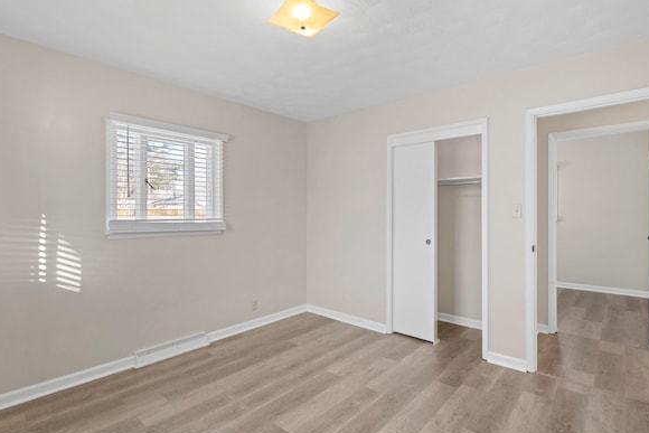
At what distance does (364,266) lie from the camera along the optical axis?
155 inches

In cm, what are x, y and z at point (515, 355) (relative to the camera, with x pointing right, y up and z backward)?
(160, -116, -281)

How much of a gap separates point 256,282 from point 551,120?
3.62 meters

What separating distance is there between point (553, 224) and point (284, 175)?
3064 millimetres

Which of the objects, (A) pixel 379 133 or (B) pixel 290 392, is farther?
(A) pixel 379 133

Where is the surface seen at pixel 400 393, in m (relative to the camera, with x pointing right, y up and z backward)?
(0.55, -1.29, -2.46)

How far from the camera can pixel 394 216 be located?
146 inches

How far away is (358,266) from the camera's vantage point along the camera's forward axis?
157 inches

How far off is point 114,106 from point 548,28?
3.27 metres

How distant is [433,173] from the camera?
339cm

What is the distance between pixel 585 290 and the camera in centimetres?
542

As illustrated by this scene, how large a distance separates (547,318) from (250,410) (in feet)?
10.4

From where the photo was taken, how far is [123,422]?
7.15 ft

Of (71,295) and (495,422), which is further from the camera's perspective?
(71,295)

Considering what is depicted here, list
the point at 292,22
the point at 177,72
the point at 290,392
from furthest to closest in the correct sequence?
1. the point at 177,72
2. the point at 290,392
3. the point at 292,22

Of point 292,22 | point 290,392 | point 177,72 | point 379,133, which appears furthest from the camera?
point 379,133

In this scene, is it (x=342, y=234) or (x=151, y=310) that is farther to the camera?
(x=342, y=234)

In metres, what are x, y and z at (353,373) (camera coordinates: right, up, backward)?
(0.24, -1.29, -2.79)

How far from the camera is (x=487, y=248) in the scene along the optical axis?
2990 mm

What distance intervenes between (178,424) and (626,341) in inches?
159

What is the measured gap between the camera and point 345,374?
277 centimetres

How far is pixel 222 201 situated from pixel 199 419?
2.03 m

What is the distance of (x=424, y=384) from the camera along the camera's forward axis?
8.48 feet
